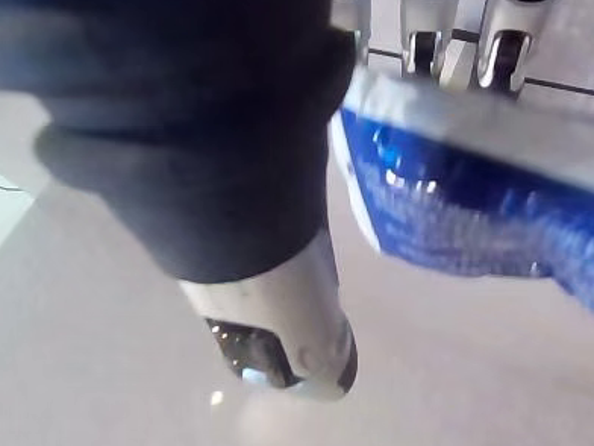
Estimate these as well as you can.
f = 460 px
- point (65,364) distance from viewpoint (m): 0.620
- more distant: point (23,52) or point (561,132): point (561,132)
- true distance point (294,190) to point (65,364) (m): 0.642
